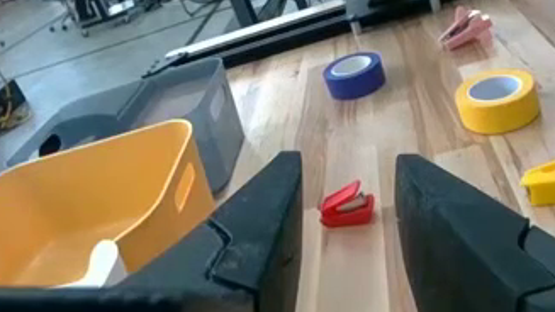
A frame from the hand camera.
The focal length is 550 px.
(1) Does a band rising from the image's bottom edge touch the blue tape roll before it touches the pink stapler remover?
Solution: yes
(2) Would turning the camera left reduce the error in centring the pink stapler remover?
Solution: no
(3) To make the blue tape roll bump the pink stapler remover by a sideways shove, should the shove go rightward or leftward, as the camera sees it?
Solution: rightward
